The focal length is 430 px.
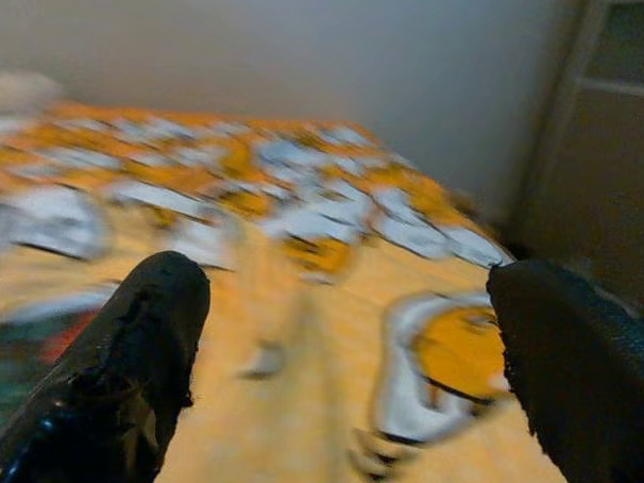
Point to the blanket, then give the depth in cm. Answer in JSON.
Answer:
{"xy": [326, 229], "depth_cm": 62.8}

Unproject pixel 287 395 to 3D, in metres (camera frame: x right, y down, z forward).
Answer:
(-0.024, 0.105, 0.300)

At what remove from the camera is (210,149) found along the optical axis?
0.988 meters

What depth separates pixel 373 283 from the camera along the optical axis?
19.86 inches

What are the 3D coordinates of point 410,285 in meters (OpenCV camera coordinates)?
(0.102, 0.051, 0.504)

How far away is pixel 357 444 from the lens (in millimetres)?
314

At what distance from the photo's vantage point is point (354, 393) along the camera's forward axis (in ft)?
1.144

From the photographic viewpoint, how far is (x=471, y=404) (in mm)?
356

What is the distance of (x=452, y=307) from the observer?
46.9cm

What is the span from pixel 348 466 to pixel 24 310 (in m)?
0.314

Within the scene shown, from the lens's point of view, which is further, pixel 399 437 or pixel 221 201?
pixel 221 201

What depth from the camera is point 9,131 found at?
1043 millimetres

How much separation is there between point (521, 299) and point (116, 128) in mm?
1163

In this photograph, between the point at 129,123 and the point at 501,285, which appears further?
the point at 129,123

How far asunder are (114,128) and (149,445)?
1.159 m

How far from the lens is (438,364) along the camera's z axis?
39.1 centimetres

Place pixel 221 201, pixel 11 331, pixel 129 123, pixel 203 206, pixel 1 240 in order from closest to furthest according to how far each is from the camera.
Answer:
pixel 11 331
pixel 1 240
pixel 203 206
pixel 221 201
pixel 129 123

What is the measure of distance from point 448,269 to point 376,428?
27.3 cm
